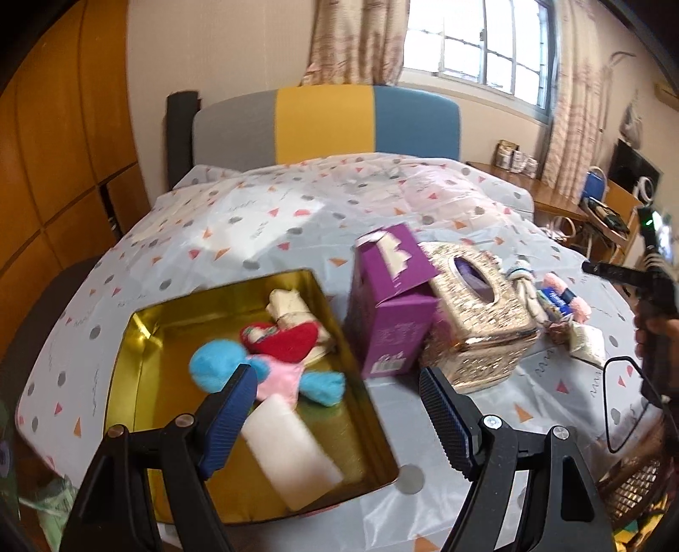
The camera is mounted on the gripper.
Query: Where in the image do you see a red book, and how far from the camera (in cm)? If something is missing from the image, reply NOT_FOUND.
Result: NOT_FOUND
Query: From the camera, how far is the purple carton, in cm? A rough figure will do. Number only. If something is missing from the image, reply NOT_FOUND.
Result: 21
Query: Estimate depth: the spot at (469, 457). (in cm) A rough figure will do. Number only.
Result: 6
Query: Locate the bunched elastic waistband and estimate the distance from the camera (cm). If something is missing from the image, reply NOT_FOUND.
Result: NOT_FOUND
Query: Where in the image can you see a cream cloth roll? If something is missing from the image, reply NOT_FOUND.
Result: (288, 308)
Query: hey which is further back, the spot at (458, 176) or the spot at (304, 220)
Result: spot at (458, 176)
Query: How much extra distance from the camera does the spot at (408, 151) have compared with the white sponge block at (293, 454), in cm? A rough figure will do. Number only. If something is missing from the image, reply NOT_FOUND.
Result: 71
